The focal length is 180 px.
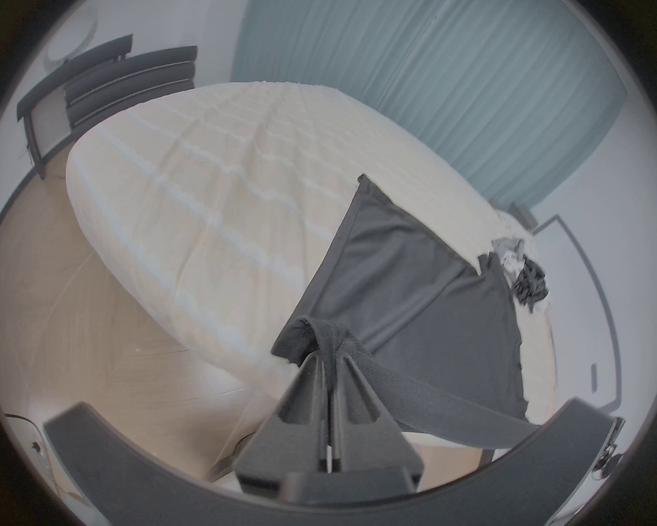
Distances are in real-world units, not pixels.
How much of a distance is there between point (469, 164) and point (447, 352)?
177.0 cm

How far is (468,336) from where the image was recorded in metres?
0.220

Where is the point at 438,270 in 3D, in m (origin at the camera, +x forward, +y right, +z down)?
(0.262, 0.183, 0.012)

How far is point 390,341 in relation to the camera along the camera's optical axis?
170 mm

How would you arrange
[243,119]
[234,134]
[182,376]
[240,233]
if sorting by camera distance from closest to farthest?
[240,233]
[234,134]
[243,119]
[182,376]

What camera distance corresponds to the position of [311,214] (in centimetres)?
22.5

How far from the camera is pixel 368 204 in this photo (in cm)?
28.3

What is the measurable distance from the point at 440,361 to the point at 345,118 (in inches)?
29.93

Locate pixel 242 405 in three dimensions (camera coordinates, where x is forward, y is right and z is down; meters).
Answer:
(0.381, -0.235, 0.398)

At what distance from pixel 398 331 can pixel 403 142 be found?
895mm

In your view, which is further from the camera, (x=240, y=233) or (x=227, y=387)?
(x=227, y=387)

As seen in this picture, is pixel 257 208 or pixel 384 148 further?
pixel 384 148

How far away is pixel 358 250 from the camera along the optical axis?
215mm

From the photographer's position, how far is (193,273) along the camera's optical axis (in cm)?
13.5

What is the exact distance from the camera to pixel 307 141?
0.327 m

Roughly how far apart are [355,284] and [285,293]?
2.79 inches

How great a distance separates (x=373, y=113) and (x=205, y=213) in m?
1.224

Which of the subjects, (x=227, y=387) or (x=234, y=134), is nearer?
(x=234, y=134)

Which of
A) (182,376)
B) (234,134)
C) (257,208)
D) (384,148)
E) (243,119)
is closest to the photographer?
(257,208)

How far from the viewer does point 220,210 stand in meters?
0.169

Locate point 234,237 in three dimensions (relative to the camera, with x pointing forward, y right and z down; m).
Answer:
(0.164, -0.092, -0.025)

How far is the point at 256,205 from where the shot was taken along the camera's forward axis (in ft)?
0.640

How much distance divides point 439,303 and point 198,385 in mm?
600
